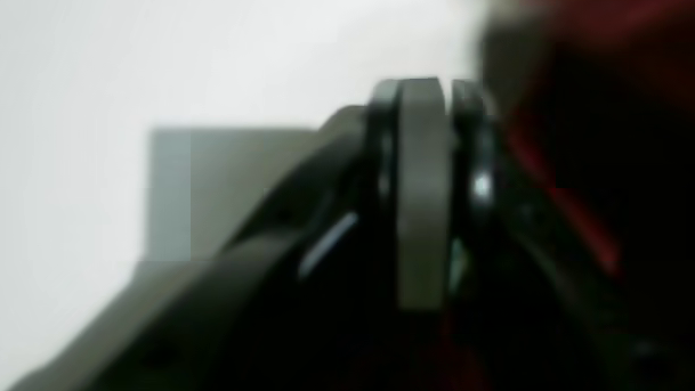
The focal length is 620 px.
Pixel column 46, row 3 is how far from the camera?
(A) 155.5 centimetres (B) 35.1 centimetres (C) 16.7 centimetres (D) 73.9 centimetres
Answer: (C)
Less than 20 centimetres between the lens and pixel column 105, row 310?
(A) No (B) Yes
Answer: (B)
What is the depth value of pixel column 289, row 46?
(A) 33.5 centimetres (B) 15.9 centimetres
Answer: (B)
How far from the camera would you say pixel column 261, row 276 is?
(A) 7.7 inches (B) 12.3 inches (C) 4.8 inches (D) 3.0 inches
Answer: (D)
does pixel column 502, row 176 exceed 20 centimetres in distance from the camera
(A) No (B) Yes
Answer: (A)
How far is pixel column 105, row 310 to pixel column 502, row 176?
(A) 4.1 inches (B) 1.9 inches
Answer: (A)
